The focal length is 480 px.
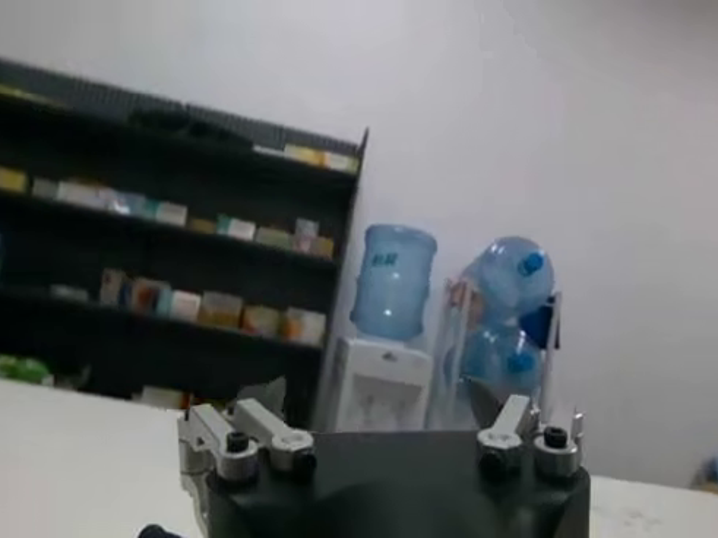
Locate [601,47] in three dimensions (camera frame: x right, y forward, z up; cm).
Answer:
(108.6, 216.8, 99.0)

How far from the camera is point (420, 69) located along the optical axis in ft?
6.707

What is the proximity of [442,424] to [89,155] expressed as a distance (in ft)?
5.663

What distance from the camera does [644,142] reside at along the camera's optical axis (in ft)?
7.130

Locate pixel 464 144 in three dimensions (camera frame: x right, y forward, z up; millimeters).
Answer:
(446, 2055, 528)

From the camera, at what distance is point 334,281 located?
190.7 centimetres

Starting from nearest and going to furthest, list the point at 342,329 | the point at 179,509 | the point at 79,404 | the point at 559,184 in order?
the point at 179,509 < the point at 79,404 < the point at 342,329 < the point at 559,184

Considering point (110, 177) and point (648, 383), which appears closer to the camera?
point (110, 177)

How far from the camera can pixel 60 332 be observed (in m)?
1.753

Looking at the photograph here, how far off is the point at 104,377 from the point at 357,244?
108.2 cm

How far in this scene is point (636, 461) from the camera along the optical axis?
2.071m

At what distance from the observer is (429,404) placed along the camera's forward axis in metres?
1.939

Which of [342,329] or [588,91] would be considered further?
[588,91]

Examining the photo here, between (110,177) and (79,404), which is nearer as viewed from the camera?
(79,404)

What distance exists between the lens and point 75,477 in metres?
0.405

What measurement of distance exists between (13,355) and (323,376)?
44.45 inches

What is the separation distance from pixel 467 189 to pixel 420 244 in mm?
492

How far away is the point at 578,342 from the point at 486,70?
1233mm

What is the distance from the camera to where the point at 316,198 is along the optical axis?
192.8 cm

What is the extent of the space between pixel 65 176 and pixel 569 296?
208.9 cm

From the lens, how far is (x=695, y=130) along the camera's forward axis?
2.214m

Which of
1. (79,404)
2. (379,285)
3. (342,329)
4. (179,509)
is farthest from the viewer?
(342,329)

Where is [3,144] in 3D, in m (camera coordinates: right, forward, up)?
(-1.325, 1.775, 0.465)
